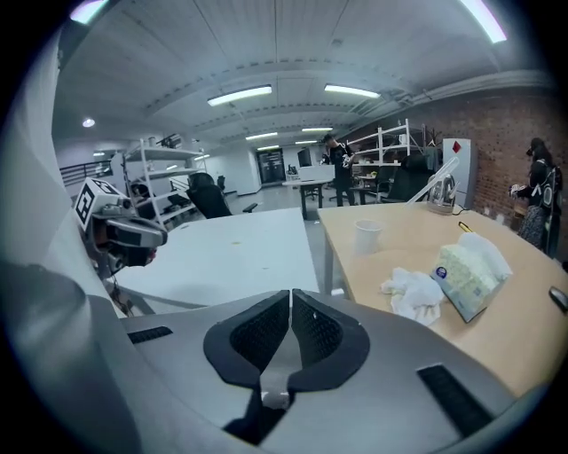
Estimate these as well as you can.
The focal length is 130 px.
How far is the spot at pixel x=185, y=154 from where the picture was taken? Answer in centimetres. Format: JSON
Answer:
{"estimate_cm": 239.6}
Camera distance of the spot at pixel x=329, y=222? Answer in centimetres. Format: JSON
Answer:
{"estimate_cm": 52.4}
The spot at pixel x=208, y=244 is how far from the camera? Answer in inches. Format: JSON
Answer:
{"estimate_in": 18.1}
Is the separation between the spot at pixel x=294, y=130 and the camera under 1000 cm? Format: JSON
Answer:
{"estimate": true}
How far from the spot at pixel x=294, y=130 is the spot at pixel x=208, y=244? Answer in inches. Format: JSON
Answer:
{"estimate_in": 226.8}
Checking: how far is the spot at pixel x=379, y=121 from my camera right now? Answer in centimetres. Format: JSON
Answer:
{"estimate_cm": 308.4}
